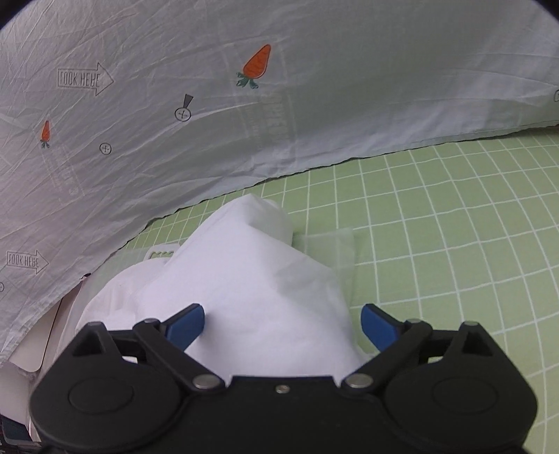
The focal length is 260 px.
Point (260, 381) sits 5.7 cm from the camera.
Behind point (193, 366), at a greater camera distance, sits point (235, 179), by 36.1 cm.
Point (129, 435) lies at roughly 3.3 cm from the camera.
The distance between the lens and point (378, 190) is 30.1 cm.
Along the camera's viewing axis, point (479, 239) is 21.1 cm out.
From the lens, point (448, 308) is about 19.0 cm away.
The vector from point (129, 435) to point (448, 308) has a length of 23.3 cm.
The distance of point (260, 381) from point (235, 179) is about 39.9 cm.
